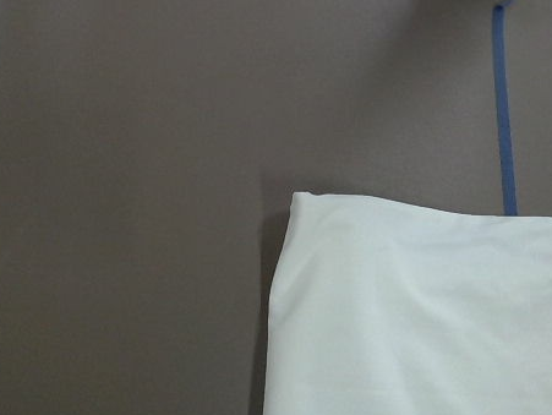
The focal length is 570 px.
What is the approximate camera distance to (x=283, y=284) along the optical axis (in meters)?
0.348

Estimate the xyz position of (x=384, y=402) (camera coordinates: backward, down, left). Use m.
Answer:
(-0.345, 0.116, -0.065)

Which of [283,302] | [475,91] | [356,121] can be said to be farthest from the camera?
[475,91]

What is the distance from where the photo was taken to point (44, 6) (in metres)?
0.374

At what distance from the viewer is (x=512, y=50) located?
44.9cm

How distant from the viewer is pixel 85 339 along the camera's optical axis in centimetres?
32.0

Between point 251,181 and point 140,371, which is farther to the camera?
point 251,181

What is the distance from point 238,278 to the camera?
0.350 metres

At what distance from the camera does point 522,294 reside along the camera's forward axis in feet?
1.279

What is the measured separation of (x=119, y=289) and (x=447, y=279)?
0.210 metres

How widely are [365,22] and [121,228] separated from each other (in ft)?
0.774

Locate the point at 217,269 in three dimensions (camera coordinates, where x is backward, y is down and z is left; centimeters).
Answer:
(-34.9, 3.8, 3.6)

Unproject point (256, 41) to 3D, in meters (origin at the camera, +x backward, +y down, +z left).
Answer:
(-0.402, -0.119, 0.014)

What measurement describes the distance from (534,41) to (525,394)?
27.0 cm

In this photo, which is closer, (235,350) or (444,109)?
(235,350)

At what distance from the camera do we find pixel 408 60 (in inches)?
16.74

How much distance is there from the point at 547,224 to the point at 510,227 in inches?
1.16

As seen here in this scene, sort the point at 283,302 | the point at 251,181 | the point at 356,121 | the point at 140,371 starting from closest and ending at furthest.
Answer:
1. the point at 140,371
2. the point at 283,302
3. the point at 251,181
4. the point at 356,121

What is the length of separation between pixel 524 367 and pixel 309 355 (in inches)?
5.70

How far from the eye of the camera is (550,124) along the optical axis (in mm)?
436

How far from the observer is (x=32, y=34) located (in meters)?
0.366

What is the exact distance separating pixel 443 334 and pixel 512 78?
207 millimetres
